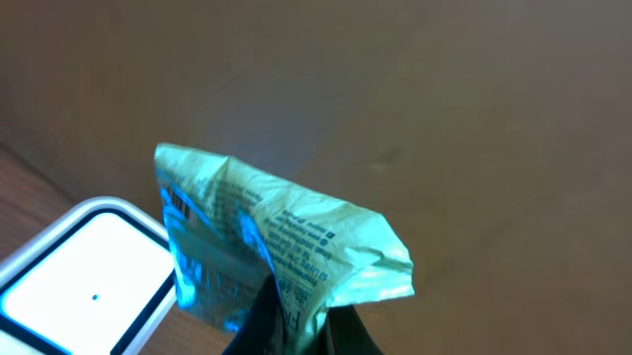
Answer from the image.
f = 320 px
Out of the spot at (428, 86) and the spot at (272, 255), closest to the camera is the spot at (272, 255).
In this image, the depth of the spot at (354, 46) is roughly 20 cm.
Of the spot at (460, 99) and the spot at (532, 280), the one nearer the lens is the spot at (460, 99).
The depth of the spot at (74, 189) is 30 cm.
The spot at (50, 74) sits 26 cm from the camera.
